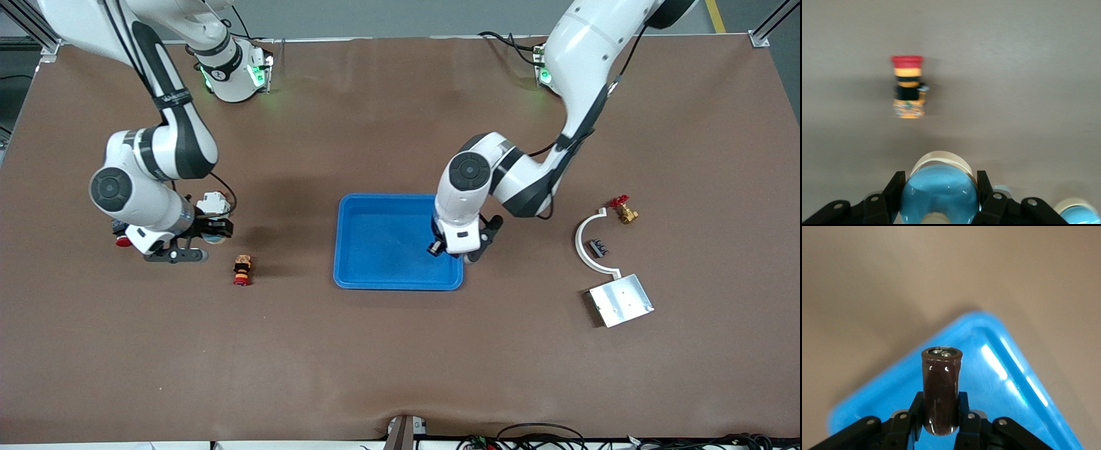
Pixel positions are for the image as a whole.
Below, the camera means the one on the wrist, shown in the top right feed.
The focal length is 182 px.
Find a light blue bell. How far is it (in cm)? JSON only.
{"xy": [938, 193], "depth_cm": 11.8}
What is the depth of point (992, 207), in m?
0.102
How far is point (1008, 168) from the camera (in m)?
0.274
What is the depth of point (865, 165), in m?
0.277
